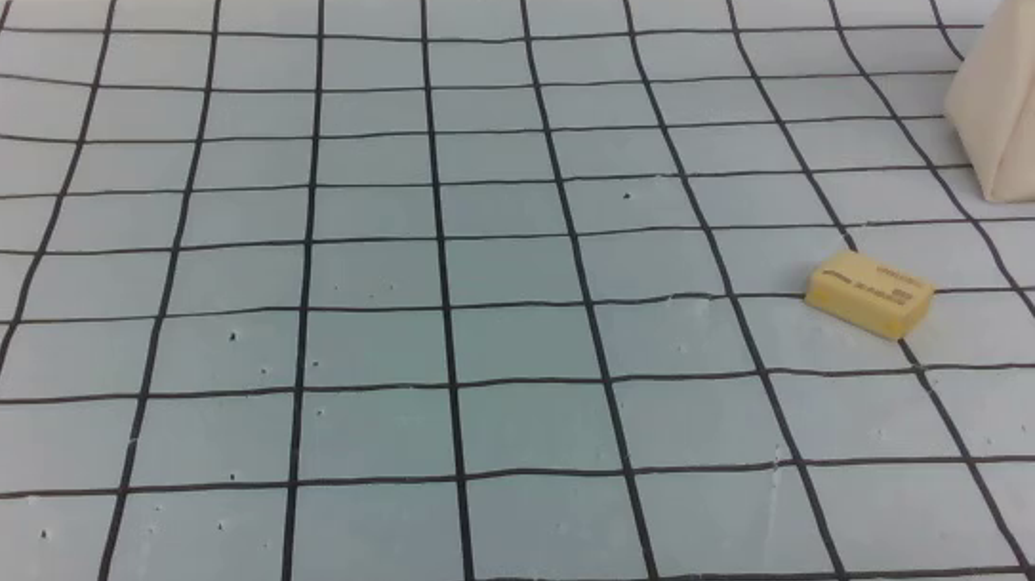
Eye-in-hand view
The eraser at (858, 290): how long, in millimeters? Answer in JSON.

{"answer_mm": 36}

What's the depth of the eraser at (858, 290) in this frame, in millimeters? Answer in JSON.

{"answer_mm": 388}

